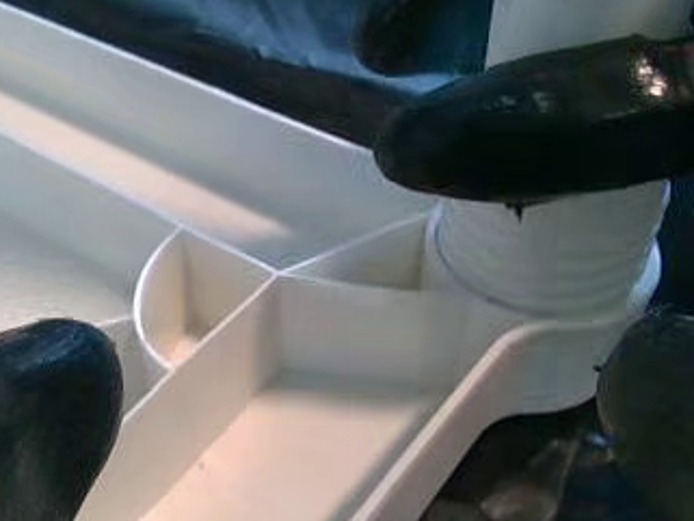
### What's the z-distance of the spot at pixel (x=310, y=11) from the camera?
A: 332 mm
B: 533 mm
A: 332 mm

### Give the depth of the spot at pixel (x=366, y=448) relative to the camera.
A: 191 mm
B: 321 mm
A: 191 mm

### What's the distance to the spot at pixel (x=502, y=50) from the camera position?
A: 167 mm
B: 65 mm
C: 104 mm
A: 167 mm

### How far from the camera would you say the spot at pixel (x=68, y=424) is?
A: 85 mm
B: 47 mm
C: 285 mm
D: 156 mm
A: 85 mm

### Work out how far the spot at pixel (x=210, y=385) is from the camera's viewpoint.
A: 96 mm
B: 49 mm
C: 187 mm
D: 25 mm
C: 187 mm

